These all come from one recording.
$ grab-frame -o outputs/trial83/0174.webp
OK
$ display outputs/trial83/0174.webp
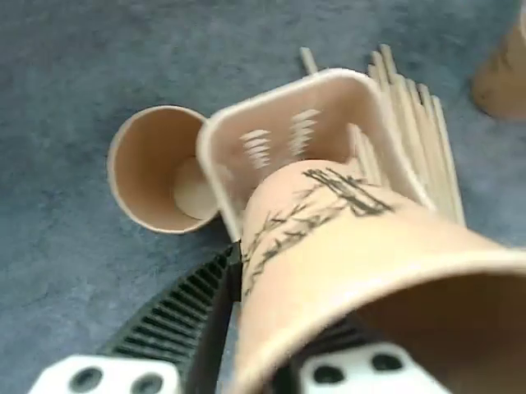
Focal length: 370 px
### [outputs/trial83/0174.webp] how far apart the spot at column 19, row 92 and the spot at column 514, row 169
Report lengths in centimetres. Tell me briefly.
The distance is about 41.0 centimeters.

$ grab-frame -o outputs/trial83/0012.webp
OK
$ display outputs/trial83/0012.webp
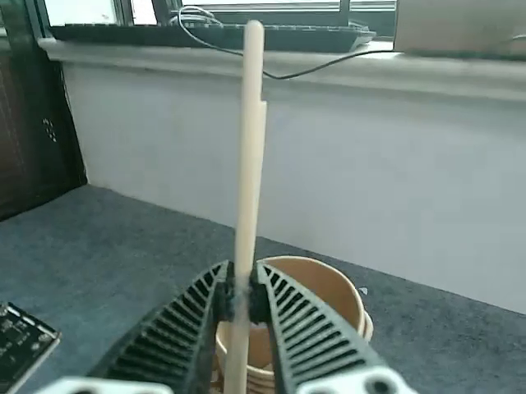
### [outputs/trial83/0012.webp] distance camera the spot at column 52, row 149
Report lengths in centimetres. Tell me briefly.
Approximately 66.8 centimeters.

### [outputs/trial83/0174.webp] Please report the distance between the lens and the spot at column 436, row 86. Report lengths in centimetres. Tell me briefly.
29.7 centimeters from the camera.

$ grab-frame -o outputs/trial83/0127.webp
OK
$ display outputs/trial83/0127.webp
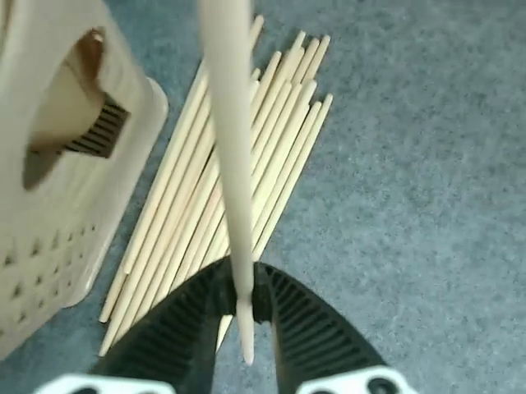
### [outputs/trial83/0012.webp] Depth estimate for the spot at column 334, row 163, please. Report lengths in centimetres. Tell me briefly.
I'd say 46.8 centimeters.

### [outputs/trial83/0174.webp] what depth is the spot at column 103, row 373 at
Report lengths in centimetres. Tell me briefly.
I'd say 7.3 centimeters.

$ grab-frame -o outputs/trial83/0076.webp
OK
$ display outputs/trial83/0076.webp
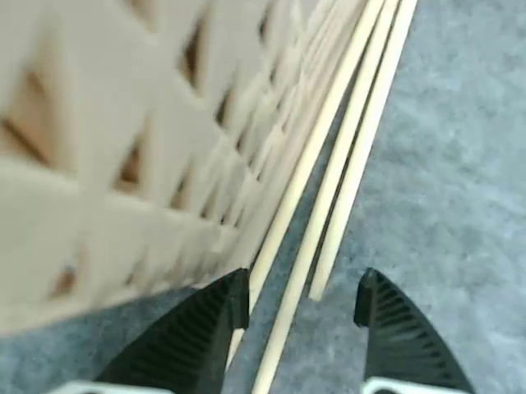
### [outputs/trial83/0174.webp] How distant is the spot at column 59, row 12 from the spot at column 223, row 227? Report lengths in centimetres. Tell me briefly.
Approximately 23.5 centimeters.

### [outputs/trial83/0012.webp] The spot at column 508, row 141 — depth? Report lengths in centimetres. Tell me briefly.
The camera is 36.9 centimeters from the spot at column 508, row 141.

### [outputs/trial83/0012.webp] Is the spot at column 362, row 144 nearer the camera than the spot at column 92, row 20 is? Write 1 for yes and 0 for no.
1

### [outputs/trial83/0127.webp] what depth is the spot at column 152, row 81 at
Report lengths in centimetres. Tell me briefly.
That's 22.1 centimeters.

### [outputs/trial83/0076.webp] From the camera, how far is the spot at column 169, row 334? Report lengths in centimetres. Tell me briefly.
About 9.1 centimeters from the camera.

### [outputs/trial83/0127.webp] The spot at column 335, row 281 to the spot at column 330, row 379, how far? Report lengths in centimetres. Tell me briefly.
~16.6 centimeters

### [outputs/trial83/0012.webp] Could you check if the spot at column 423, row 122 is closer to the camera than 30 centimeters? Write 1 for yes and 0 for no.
0

